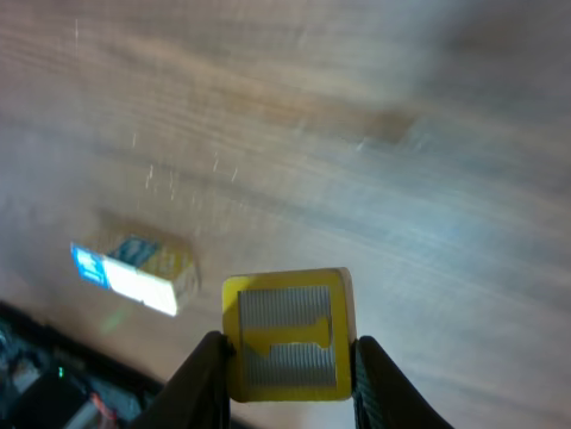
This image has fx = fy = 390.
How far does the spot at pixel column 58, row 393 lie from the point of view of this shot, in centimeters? 44.7 cm
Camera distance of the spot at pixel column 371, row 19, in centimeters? 15.1 cm
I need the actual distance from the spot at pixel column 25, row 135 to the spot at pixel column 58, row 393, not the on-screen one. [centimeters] 31.0 cm
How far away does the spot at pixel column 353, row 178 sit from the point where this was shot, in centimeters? 19.3 cm
